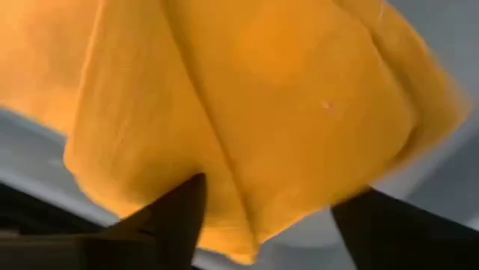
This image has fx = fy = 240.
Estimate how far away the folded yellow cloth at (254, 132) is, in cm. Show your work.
Physical span ≈ 17.3 cm
Opposite edges: (60, 132), (448, 132)
Span in pixels = 448 − 60 = 388 px
Depth = focal length × physical span ÷ span in pixels = 240 × 17.3 ÷ 388 = 10.7 cm
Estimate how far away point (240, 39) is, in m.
0.093
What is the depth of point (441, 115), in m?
0.097
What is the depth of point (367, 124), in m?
0.094
